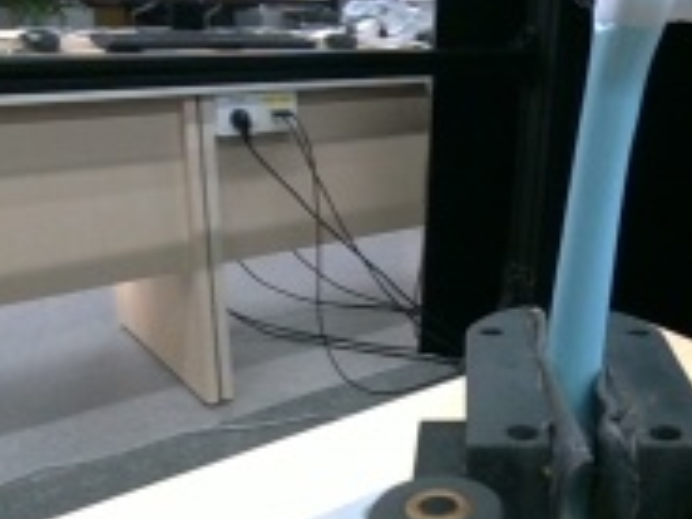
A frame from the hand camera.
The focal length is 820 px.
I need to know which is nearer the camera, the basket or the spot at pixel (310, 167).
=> Not in frame
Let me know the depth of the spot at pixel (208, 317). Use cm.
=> 177 centimetres
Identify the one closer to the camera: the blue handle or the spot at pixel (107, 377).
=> The blue handle
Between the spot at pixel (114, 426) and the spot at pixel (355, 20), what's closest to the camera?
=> The spot at pixel (114, 426)
